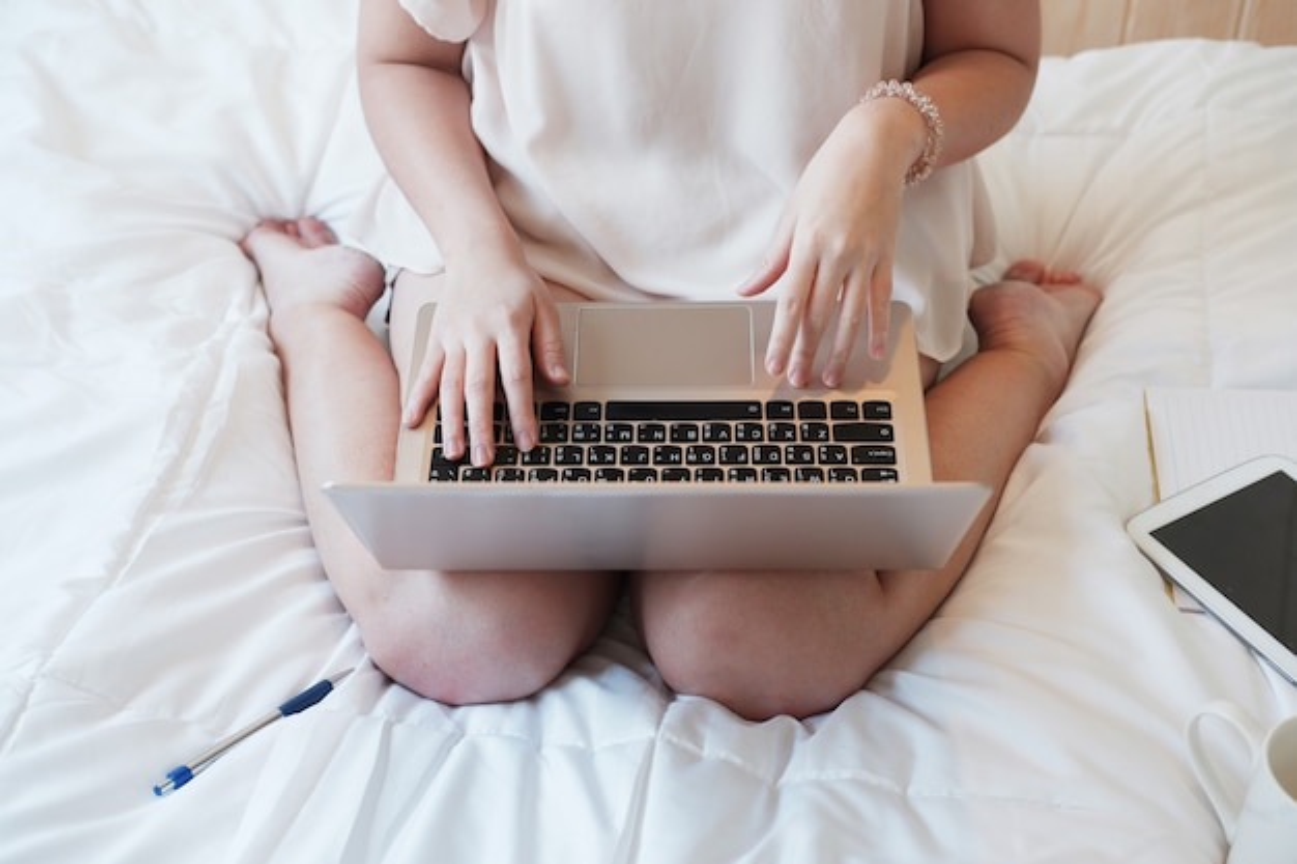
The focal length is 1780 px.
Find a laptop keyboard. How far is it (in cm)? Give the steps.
Location: (690, 442)
Edge pixels: (434, 450), (894, 438)
Size in pixels = √((894 − 434)² + (450 − 438)²) = 460 px
Actual size ≈ 26.6 cm
Depth = focal length × actual size ÷ size in pixels = 1780 × 26.6 ÷ 460 = 102.9 cm
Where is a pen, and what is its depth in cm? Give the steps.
Location: (247, 732)
Edge pixels: (154, 792), (353, 668)
Size in pixels = √((353 − 154)² + (792 − 668)²) = 234 px
Actual size ≈ 13.0 cm
Depth = focal length × actual size ÷ size in pixels = 1780 × 13.0 ÷ 234 = 98.9 cm
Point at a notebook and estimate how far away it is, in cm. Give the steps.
Location: (680, 463)
Edge pixels: (326, 487), (985, 487)
Size in pixels = 985 − 326 = 659 px
Actual size ≈ 37.7 cm
Depth = focal length × actual size ÷ size in pixels = 1780 × 37.7 ÷ 659 = 101.8 cm
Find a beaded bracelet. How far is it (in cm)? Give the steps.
Location: (929, 119)
Edge pixels: (894, 79), (933, 168)
Size in pixels = √((933 − 894)² + (168 − 79)²) = 97 px
Actual size ≈ 6.1 cm
Depth = focal length × actual size ÷ size in pixels = 1780 × 6.1 ÷ 97 = 111.9 cm
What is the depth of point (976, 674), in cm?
103.6
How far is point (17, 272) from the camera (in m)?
1.244
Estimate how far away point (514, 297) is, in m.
1.073
